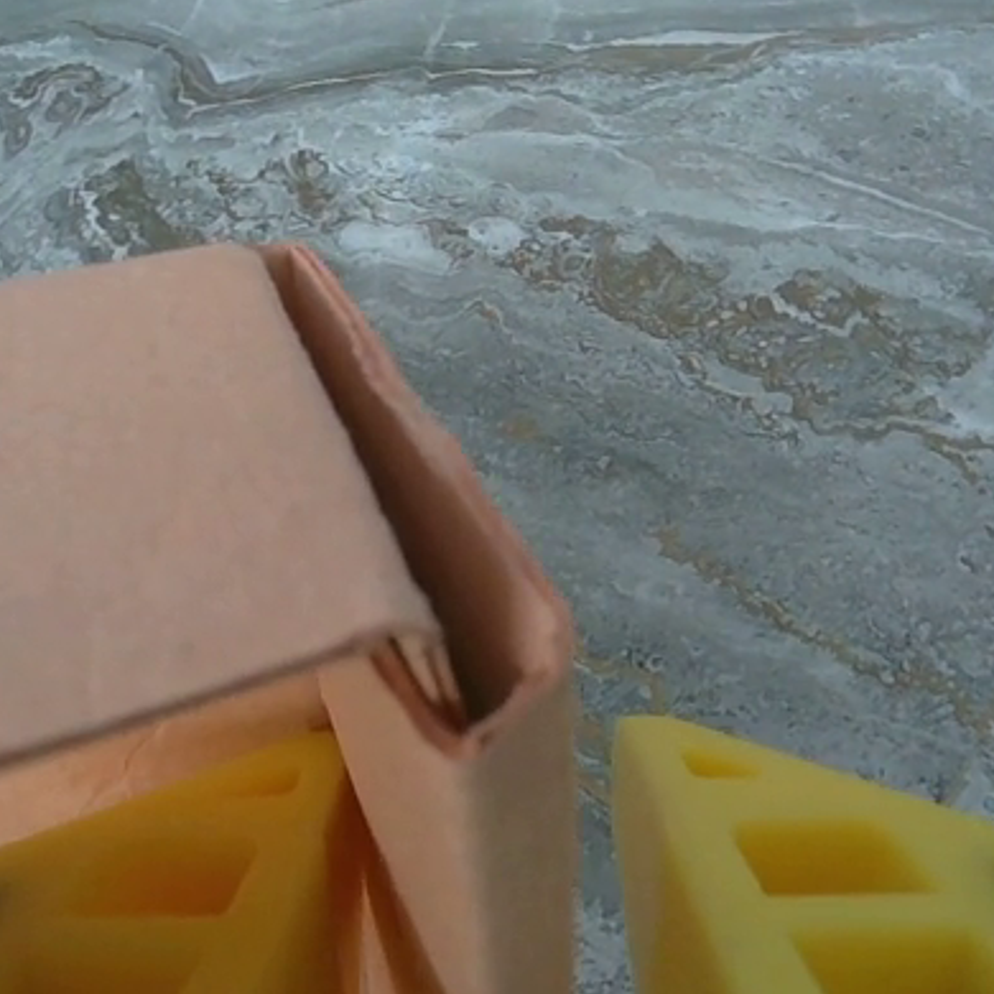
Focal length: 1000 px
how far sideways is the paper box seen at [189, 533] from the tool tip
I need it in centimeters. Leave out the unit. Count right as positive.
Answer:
-2.0
